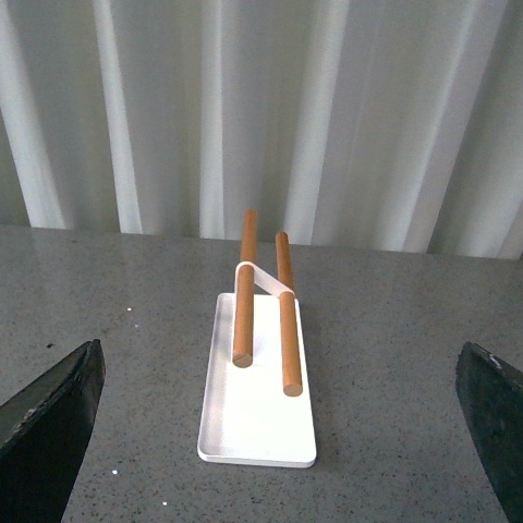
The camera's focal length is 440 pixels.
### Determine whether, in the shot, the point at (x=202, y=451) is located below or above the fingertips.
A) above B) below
B

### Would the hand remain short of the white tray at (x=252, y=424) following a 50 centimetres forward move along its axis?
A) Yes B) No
B

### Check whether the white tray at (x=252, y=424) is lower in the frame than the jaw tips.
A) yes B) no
A

